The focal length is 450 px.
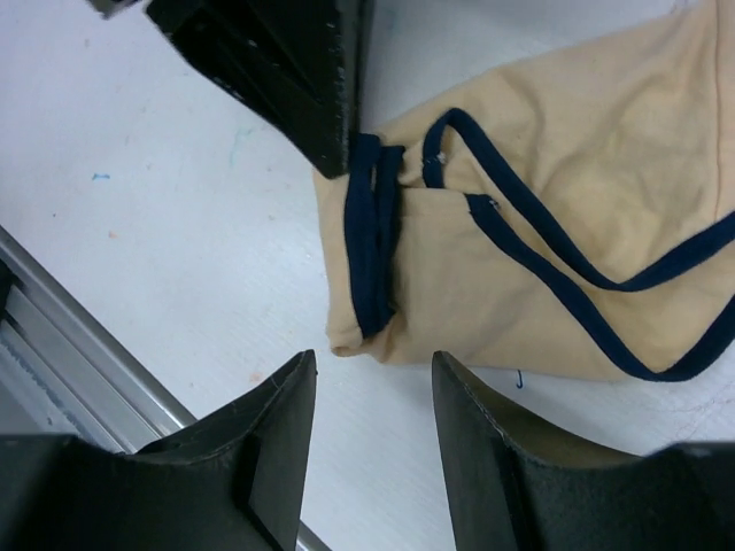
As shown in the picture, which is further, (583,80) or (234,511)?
(583,80)

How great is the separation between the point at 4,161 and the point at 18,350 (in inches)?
5.22

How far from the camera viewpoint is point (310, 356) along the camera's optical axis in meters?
0.140

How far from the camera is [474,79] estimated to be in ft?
0.552

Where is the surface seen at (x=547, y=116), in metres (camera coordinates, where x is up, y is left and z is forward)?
(0.058, -0.059, 0.156)

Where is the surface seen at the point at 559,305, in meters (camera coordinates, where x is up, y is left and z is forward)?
(-0.008, -0.064, 0.157)

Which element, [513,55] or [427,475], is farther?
[427,475]

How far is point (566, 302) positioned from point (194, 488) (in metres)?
0.127

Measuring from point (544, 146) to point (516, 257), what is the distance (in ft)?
0.136

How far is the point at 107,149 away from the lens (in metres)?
0.265

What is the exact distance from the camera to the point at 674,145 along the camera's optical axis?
145mm

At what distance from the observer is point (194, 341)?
0.809ft

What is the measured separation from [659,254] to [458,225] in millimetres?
65

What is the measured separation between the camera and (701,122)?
0.467 feet

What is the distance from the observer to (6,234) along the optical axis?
0.316 metres

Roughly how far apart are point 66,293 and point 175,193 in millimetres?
117

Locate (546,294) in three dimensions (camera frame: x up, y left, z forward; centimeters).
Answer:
(-0.4, -5.9, 15.7)

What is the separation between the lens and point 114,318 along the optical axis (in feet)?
0.896

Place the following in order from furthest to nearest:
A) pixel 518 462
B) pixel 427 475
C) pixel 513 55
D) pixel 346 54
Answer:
pixel 427 475
pixel 513 55
pixel 346 54
pixel 518 462

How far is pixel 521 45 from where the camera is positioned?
0.546 ft

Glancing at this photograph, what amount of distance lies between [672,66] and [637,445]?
0.427 ft

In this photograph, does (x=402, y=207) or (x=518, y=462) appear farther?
(x=402, y=207)

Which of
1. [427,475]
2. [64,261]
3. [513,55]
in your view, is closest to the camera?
[513,55]
